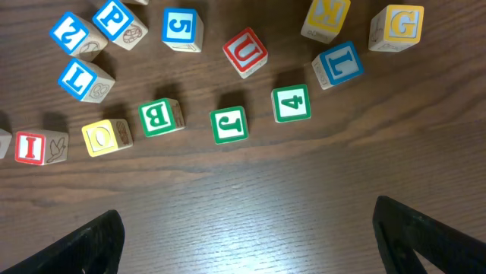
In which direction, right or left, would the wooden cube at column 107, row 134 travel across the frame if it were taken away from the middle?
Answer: Left
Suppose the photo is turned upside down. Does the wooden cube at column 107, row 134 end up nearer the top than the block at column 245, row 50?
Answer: Yes
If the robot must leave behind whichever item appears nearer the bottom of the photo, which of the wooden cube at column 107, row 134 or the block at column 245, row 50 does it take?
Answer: The block
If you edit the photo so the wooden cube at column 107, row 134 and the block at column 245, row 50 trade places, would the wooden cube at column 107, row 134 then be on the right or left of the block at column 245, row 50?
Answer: Right
